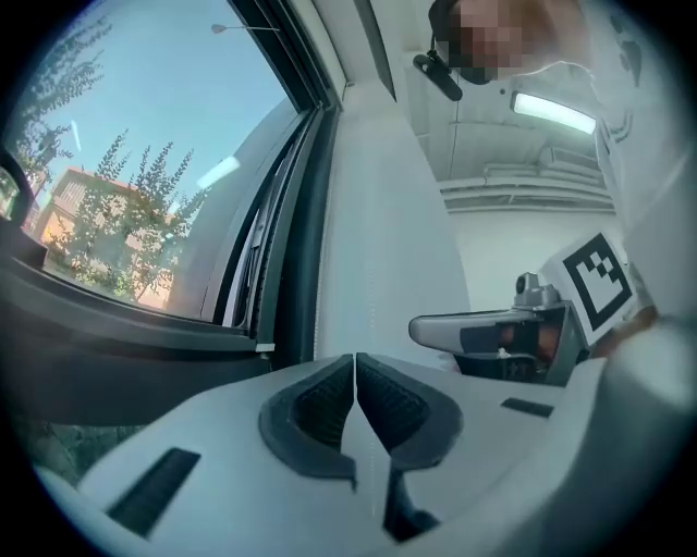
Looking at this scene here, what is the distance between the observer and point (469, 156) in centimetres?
131.7

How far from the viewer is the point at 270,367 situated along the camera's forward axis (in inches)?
8.14

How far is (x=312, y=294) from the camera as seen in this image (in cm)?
24.7

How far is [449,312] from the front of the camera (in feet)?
0.615

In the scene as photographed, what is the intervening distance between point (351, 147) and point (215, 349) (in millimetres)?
506

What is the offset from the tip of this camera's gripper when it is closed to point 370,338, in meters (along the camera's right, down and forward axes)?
(0.020, 0.032, 0.106)

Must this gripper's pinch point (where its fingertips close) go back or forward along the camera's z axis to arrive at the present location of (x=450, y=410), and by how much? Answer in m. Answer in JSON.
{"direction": "back", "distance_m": 0.066}

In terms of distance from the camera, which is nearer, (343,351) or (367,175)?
(343,351)

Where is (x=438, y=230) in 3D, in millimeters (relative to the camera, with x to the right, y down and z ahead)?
(133, -71, 228)

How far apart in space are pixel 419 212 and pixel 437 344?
20.7 cm

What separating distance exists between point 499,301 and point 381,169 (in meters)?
1.779

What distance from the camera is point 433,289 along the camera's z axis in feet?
0.675

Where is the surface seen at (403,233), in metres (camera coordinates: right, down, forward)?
(0.083, -0.069, 0.247)

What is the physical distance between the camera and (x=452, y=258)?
8.19 inches

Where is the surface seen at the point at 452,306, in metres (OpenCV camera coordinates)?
(0.131, 0.038, 0.189)

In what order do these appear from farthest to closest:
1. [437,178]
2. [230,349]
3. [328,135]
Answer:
[437,178], [328,135], [230,349]

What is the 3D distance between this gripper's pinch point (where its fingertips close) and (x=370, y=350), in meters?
0.112

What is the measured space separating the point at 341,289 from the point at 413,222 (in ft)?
0.518

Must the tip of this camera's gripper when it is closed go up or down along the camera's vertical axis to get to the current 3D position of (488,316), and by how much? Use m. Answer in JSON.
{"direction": "up", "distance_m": 0.025}

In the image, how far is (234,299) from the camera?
0.892 feet

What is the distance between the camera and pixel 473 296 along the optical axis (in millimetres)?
1399

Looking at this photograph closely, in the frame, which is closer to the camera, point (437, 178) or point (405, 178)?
point (405, 178)

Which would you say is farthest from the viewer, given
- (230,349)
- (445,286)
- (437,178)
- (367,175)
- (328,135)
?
(437,178)

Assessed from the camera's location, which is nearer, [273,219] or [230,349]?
[230,349]

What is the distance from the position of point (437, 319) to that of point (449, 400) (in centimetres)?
9.0

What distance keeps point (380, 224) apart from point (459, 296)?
164 mm

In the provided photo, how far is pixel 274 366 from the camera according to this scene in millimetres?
207
